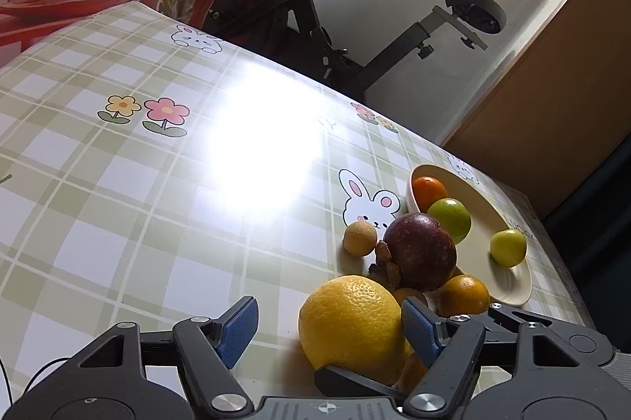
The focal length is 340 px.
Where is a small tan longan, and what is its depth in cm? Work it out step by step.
Location: (361, 235)
Edges: (359, 220), (359, 256)
Apparent size = 256 − 220 = 36 px
True size ≈ 2.6 cm
Depth = focal length × true size / apparent size = 340 × 2.6 / 36 = 24.6 cm
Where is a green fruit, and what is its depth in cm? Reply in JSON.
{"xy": [451, 213], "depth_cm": 29.3}
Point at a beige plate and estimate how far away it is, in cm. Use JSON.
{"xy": [511, 286], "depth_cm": 34.0}
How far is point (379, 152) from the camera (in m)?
0.398
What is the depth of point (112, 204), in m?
0.170
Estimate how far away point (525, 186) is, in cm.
69.4
